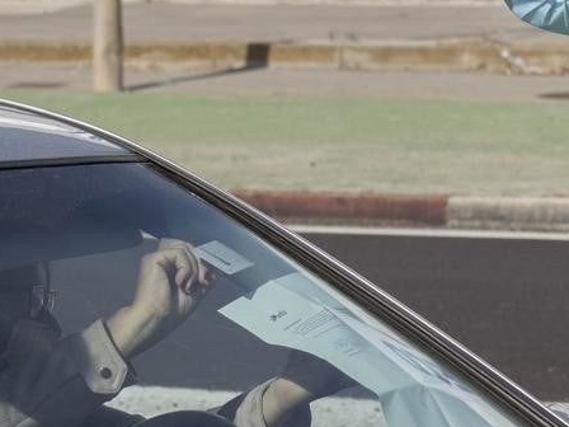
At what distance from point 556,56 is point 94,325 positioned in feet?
84.6

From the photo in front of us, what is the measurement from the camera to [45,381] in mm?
5541

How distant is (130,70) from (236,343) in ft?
86.7

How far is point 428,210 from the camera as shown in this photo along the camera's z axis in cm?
2060

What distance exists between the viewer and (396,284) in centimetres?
1709

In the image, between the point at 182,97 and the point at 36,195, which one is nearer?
the point at 36,195

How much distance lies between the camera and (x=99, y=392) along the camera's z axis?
18.6 ft

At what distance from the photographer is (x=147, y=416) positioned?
18.5 feet

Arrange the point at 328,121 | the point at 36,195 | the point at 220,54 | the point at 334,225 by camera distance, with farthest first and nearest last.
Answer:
the point at 220,54 → the point at 328,121 → the point at 334,225 → the point at 36,195

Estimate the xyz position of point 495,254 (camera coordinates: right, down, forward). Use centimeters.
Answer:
(95, 19, 1886)

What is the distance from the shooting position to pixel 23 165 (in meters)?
5.85

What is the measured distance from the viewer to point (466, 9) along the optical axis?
3963cm

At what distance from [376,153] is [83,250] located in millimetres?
17711

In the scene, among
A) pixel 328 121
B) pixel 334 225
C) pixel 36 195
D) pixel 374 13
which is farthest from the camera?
pixel 374 13

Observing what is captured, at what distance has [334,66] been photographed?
32.5m

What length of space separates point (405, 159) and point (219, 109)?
399cm

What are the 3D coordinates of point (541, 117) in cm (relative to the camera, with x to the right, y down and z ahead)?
(160, -60, 2607)

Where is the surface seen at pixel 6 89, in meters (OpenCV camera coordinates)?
(-1.92, -0.86, 28.97)

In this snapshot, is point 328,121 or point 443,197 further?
point 328,121

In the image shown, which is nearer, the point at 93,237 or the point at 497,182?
the point at 93,237

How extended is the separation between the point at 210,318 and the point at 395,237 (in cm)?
1386

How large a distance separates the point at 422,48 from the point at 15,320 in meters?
26.8

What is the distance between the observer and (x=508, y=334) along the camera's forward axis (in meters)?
15.2
